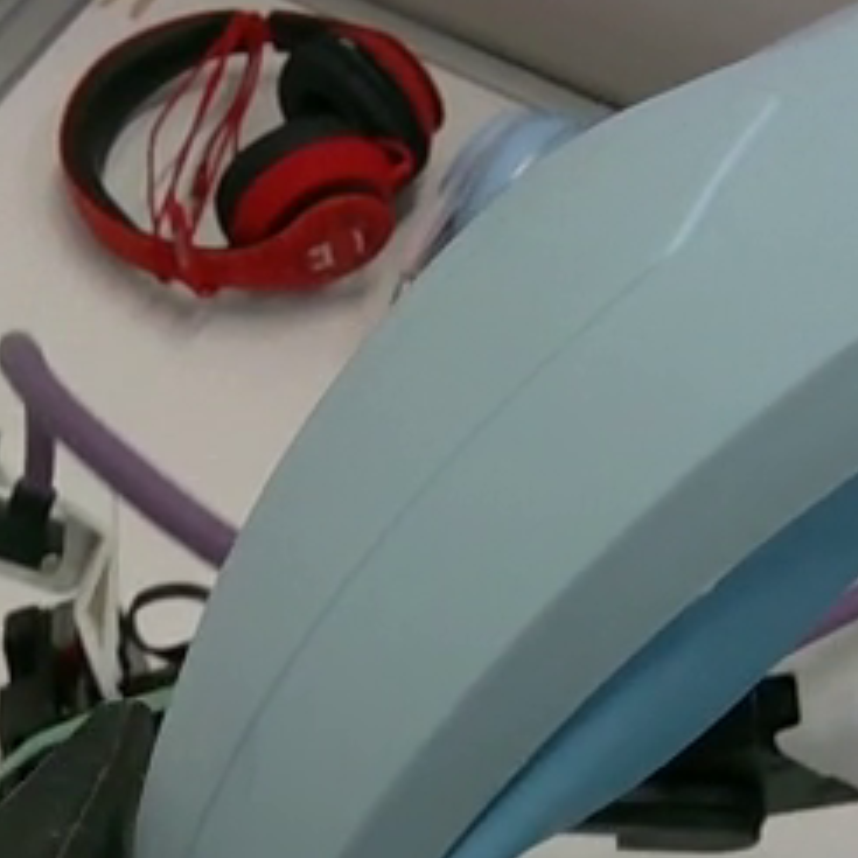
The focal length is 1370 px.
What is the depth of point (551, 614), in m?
0.07
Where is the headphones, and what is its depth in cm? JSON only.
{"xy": [306, 201], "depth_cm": 64.7}
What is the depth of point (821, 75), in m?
0.07
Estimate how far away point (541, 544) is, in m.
0.07
